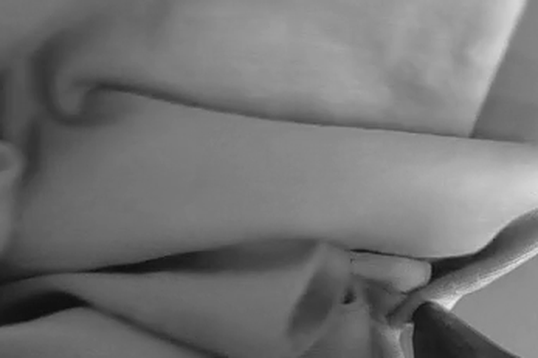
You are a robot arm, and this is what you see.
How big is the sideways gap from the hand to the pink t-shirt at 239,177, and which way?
0.3 inches left
